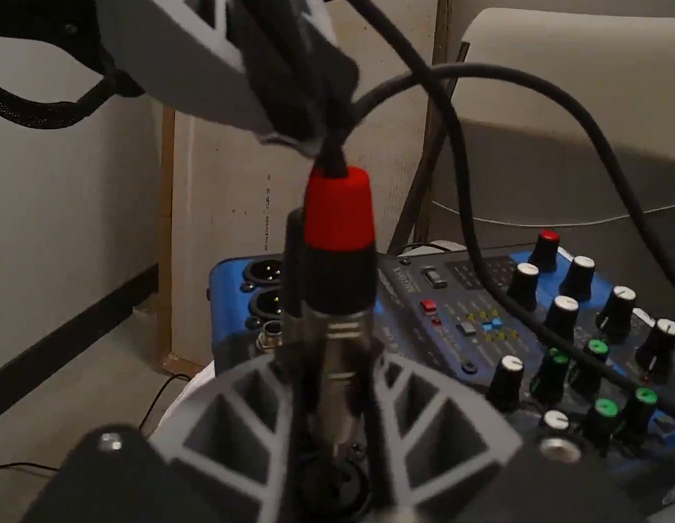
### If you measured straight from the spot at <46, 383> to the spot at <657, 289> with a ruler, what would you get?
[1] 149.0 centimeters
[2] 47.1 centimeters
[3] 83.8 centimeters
1

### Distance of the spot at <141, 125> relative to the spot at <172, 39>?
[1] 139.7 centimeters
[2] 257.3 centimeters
1

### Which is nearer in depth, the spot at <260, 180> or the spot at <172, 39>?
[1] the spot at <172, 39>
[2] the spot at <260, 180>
1

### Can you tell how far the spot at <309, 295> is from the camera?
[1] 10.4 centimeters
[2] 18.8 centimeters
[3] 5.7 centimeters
1

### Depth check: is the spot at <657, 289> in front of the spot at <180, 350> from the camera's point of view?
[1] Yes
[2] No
1

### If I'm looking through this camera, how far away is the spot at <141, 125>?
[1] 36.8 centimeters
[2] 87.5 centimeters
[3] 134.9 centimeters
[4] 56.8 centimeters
3

